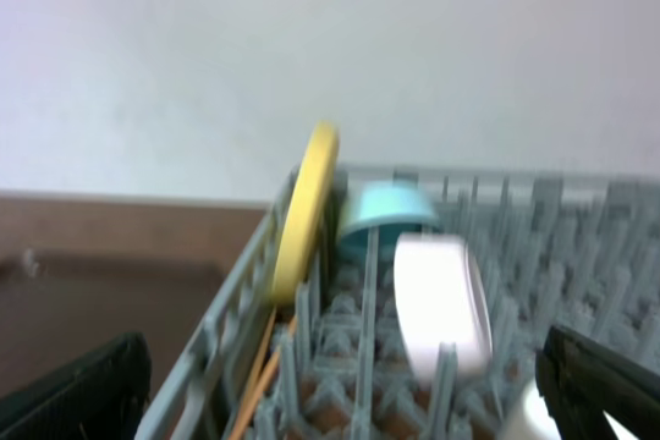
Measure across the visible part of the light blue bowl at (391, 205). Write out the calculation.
Real size ≈ 11.1 cm
Edges: (337, 249), (423, 193)
Size in the image = √((423 - 337)² + (249 - 193)²) = 103 px
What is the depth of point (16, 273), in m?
0.480
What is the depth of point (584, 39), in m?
0.513
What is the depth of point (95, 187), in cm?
67.5
